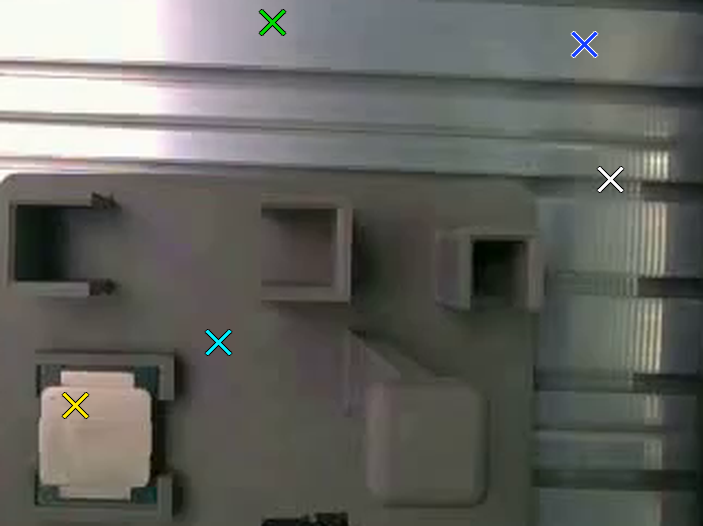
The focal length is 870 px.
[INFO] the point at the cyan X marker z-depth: 34.6 centimetres
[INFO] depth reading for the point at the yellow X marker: 32.7 centimetres
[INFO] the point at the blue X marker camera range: 36.5 centimetres
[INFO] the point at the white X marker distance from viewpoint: 36.8 centimetres
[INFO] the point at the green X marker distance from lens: 35.2 centimetres
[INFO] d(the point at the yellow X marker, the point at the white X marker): 23.5 centimetres
